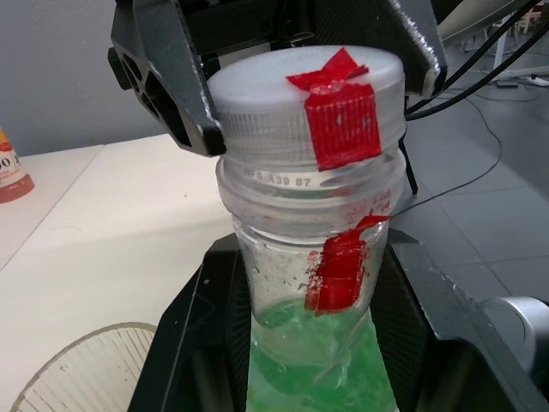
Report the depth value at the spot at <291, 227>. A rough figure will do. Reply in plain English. The distance from the camera to the spot at <291, 227> is 60 mm.
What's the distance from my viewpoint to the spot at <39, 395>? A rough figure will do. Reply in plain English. The spot at <39, 395> sits 140 mm from the camera.
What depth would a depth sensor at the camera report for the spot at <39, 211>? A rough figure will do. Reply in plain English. From the look of it, the spot at <39, 211> is 451 mm from the camera.
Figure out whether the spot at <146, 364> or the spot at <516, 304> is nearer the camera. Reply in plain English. Between the spot at <146, 364> and the spot at <516, 304>, the nearer to the camera turns out to be the spot at <146, 364>.
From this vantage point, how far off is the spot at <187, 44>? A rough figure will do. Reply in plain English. The camera sees the spot at <187, 44> at a depth of 61 mm.
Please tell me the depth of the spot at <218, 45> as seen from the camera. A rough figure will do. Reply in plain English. Along the camera's viewing axis, the spot at <218, 45> is 110 mm out.
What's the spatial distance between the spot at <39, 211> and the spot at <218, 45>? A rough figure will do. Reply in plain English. The 3D distance between the spot at <39, 211> and the spot at <218, 45> comes to 457 mm.
